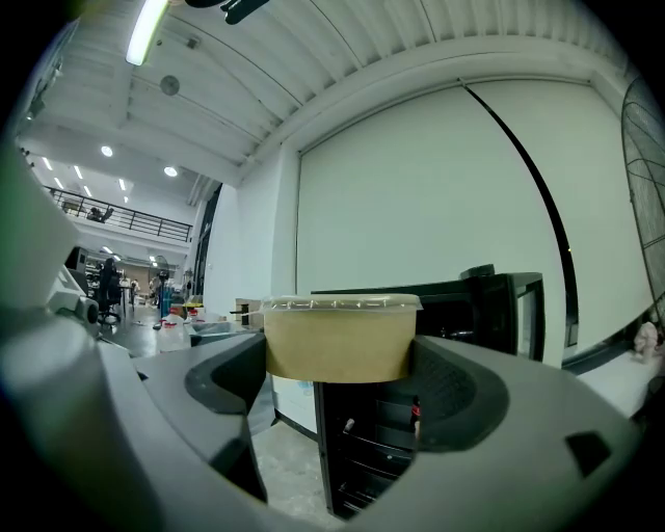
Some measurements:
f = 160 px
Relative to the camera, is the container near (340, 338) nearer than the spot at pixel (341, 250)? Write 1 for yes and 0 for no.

1

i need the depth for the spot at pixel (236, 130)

about 57.5 inches

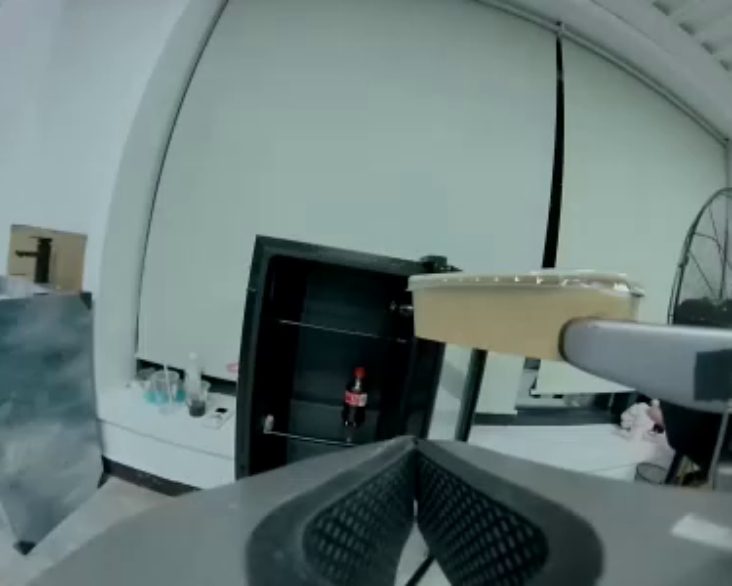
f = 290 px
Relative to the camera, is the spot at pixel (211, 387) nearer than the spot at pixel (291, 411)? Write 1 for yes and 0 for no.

0

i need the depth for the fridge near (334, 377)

about 34.1 inches

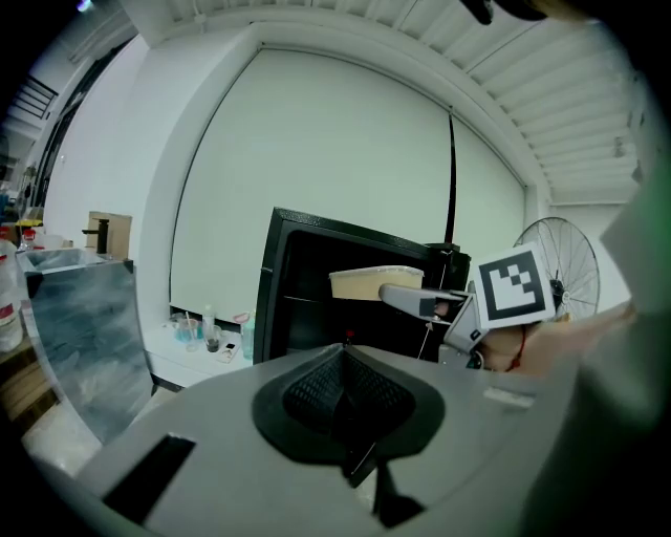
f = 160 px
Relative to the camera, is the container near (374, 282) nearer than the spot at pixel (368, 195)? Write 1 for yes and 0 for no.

1

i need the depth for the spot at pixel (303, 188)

about 31.1 inches

